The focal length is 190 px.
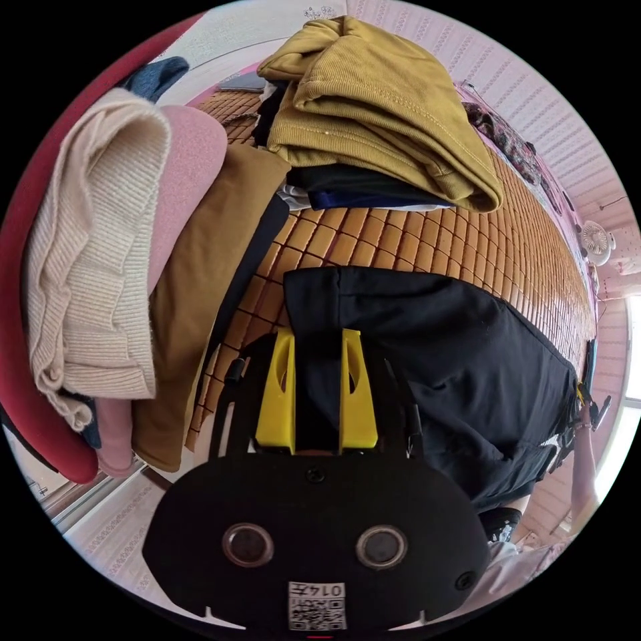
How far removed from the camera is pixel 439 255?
182mm

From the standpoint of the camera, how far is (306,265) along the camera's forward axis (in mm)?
170

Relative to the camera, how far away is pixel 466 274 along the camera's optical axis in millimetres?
184

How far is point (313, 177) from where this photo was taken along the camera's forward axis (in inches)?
4.58

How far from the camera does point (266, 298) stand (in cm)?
16.7

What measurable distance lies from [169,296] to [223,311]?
0.166 ft

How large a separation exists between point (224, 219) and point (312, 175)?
0.249 ft

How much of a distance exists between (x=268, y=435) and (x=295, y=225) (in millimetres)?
180

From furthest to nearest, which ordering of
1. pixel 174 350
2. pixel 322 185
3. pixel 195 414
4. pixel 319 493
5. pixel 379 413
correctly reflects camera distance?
pixel 195 414 → pixel 322 185 → pixel 174 350 → pixel 379 413 → pixel 319 493

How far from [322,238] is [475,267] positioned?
0.651ft

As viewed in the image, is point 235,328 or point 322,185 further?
point 235,328

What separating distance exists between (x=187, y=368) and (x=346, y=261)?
163mm

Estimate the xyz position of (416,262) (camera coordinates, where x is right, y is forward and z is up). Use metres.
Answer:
(0.099, 0.179, 0.069)

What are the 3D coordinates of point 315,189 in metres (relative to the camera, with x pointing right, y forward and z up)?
(-0.006, 0.125, 0.110)

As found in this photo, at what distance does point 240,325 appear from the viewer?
0.165m

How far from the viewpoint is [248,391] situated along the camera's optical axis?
7.7 cm

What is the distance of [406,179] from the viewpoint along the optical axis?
11.4 cm

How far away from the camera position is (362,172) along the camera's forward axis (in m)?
0.116

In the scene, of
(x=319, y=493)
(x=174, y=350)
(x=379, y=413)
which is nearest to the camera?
(x=319, y=493)

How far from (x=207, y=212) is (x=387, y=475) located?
15.1cm

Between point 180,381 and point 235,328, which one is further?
point 235,328

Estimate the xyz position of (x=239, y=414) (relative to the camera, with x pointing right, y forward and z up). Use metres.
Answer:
(-0.034, 0.067, -0.035)

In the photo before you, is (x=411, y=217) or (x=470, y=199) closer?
(x=470, y=199)
